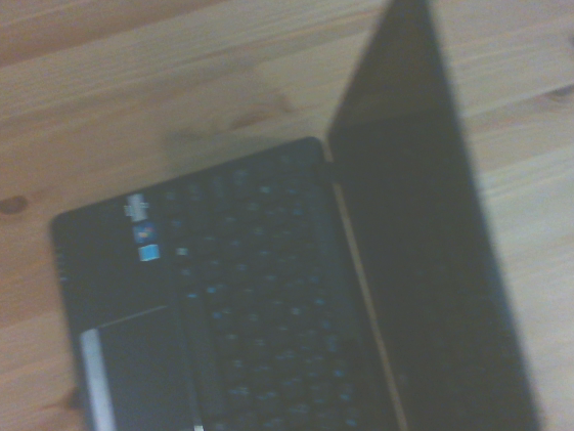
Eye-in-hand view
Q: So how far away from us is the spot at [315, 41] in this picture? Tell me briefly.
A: 47.1 centimetres, roughly.
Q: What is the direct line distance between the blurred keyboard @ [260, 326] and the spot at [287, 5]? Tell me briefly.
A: I get 24.4 centimetres.
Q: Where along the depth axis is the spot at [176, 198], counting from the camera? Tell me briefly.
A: Roughly 43.2 centimetres from the viewpoint.
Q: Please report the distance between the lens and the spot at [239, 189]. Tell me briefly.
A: Depth: 43.4 centimetres.
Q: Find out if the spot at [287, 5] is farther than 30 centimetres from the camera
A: yes
